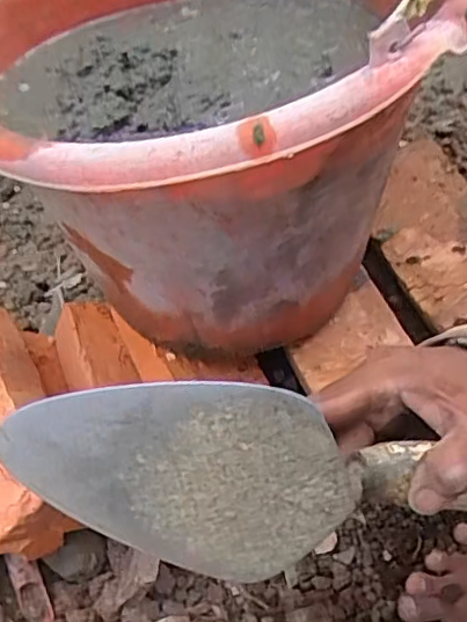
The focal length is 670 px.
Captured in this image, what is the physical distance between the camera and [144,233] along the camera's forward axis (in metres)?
0.347

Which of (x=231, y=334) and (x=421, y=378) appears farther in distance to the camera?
(x=231, y=334)

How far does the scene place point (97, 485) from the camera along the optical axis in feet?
0.947

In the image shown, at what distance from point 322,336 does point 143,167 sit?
0.769 ft

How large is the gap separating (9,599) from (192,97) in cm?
39.1

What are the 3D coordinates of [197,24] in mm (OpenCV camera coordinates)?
(-25, -182, 466)

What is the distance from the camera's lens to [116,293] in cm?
41.9

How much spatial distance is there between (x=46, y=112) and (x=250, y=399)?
19.6 cm

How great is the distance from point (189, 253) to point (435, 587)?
0.317 metres

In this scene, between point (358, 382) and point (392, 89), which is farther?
point (358, 382)

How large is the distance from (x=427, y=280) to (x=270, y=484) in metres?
0.269

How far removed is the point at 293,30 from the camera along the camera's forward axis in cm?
45.9

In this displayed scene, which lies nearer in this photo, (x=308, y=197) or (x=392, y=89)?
(x=392, y=89)

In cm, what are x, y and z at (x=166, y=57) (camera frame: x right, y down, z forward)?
(-4.2, -14.9, 42.6)

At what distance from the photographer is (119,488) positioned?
28.8cm

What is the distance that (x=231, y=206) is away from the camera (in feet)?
1.103

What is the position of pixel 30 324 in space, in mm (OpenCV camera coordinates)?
(-186, 13, 609)

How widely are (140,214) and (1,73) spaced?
0.460ft

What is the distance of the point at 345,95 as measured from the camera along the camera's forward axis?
299 mm

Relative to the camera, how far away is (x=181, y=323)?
421 mm

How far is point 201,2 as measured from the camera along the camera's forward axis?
19.12 inches

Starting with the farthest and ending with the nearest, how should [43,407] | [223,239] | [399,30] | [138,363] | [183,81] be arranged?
[138,363] > [183,81] > [223,239] > [399,30] > [43,407]

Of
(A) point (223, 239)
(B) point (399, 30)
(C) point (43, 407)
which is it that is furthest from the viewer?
(A) point (223, 239)
